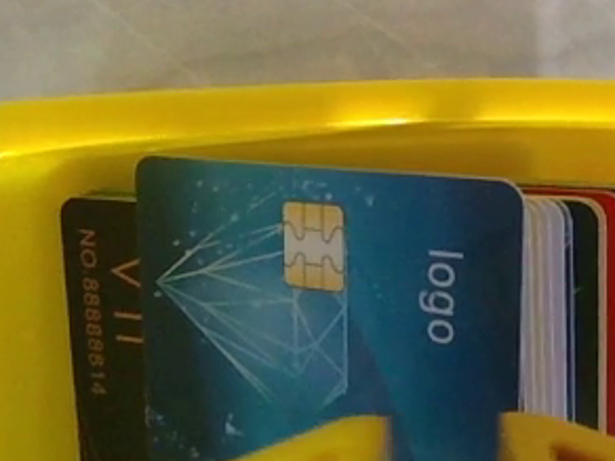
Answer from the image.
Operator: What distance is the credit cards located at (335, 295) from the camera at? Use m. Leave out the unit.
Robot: 0.096
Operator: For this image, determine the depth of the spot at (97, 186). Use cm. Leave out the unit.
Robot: 12.1
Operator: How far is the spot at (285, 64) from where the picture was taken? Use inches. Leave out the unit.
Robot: 5.1
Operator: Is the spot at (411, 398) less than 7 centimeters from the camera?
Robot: no
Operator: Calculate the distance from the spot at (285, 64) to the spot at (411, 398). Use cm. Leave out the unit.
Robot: 5.8
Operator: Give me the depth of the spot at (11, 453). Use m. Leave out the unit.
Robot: 0.125
